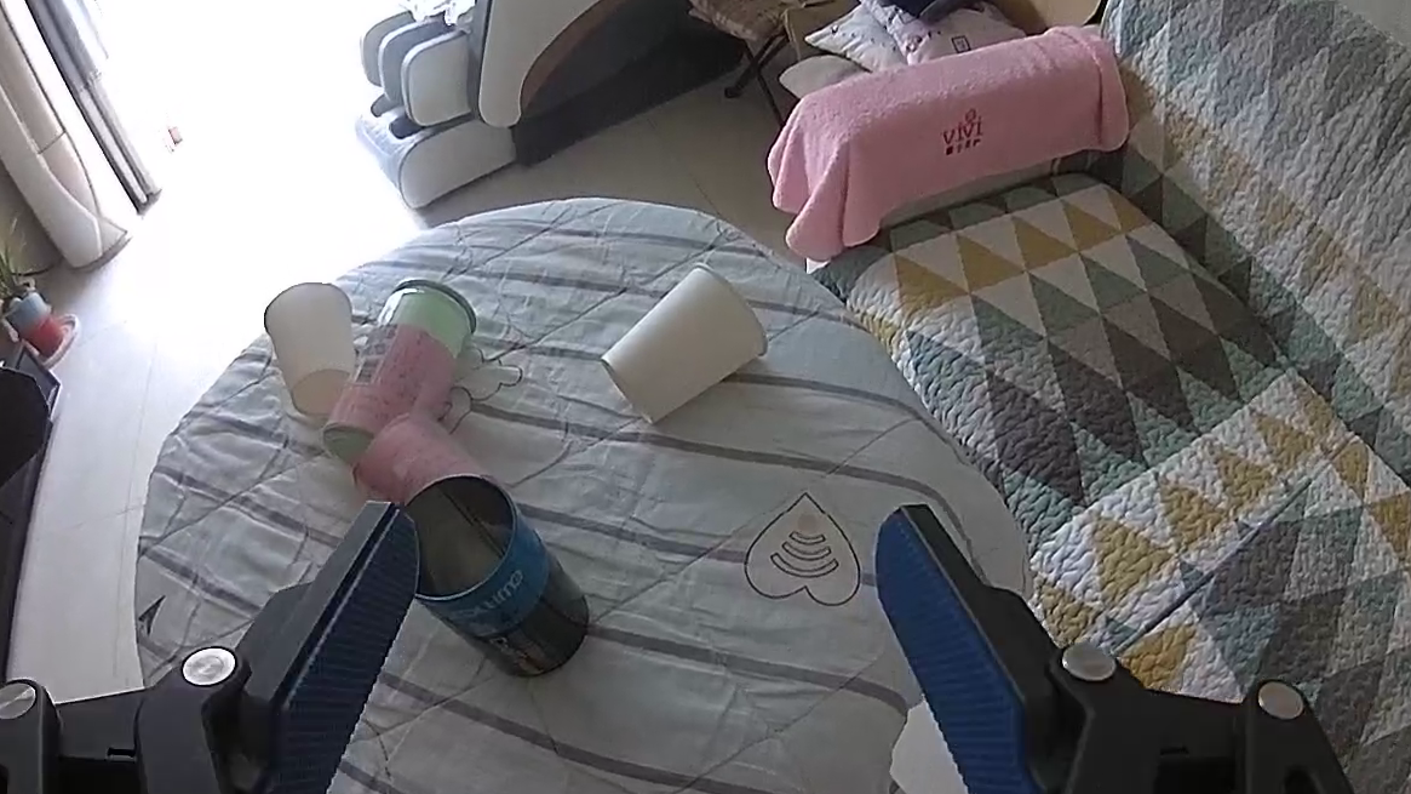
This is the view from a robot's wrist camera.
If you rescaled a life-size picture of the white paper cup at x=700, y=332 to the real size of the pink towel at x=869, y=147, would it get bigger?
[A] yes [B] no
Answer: A
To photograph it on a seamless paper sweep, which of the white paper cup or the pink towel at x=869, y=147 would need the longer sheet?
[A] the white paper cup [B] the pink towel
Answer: B
